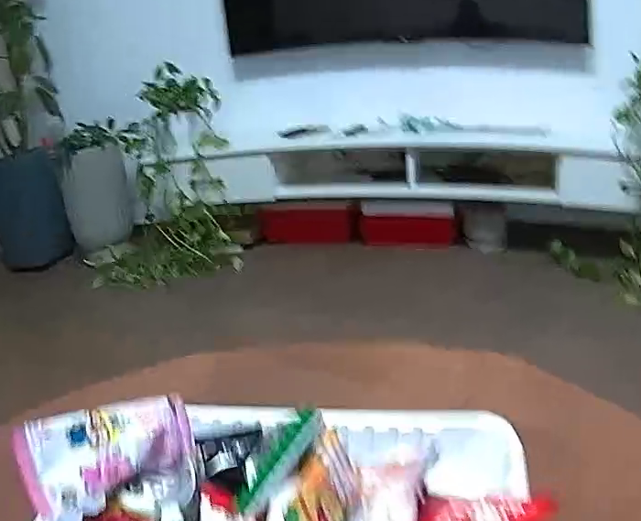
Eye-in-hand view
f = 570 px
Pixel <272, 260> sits 207.8 cm from the camera.
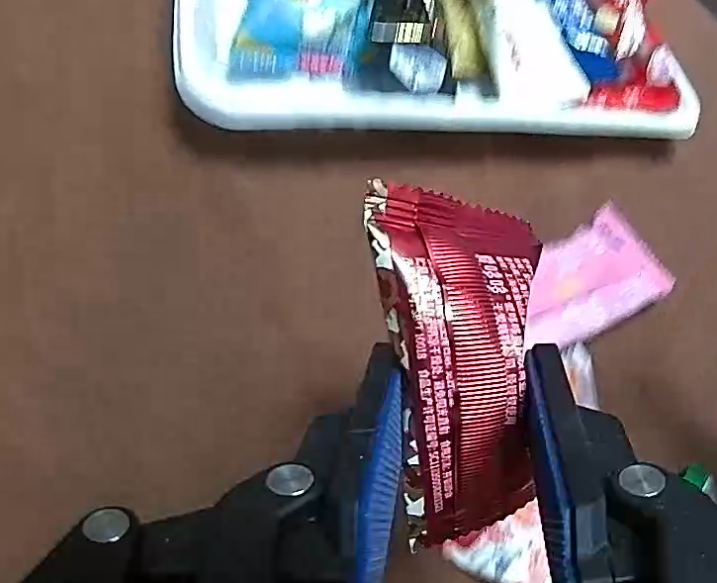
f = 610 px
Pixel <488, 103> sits 25.4 cm from the camera.
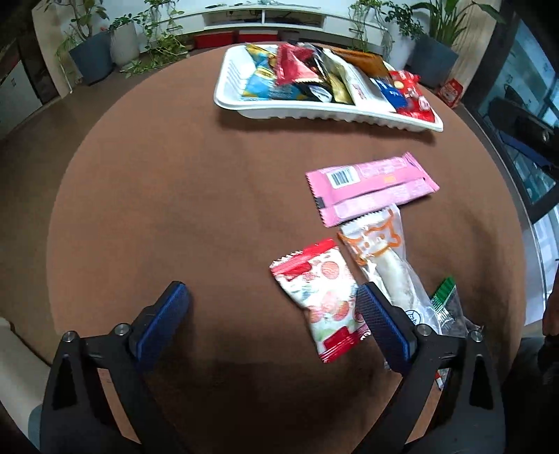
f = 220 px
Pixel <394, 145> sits 20.2 cm from the camera.
